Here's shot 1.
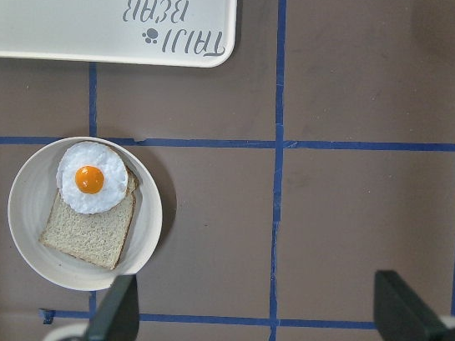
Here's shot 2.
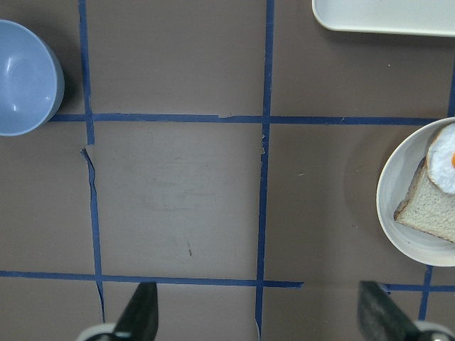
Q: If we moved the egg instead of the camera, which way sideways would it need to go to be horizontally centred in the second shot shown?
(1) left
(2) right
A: (1)
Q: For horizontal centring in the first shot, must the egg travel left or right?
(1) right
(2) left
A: (1)
